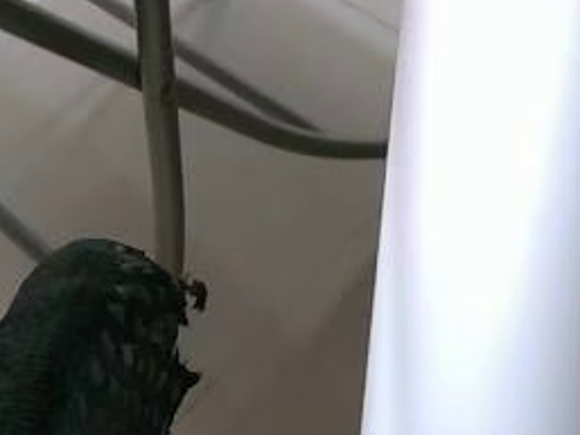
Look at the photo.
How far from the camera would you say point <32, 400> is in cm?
7.0 centimetres.
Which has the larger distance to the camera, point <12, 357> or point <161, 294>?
Point <161, 294>.
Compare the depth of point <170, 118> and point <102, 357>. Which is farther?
Point <170, 118>.
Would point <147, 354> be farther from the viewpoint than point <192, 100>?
Nope.
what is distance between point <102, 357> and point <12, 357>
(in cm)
0.8 centimetres.
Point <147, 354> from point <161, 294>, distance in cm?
1.0 centimetres.
